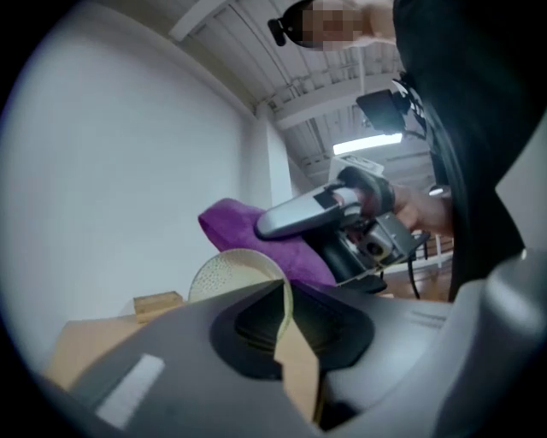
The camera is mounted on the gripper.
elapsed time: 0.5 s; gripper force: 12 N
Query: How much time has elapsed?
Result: The elapsed time is 0.5 s.
Query: Tell me the distance between the point at (322, 137) and the point at (287, 133). (Unit: millimeters) A rough figure will do. Tell me briefly.
Result: approx 657 mm
Query: Of the point at (225, 276) and the point at (175, 189), which lies nearer to the camera? Answer in a sentence.
Result: Pretty sure it's the point at (225, 276).
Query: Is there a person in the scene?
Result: Yes, someone is leaning in from the upper right.
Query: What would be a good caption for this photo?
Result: Wiping up, seen from a gripper
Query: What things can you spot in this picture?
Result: I can see a purple cloth, a pale speckled round object, a small wooden block, gripper devices, a person in dark clothes and a ceiling light.
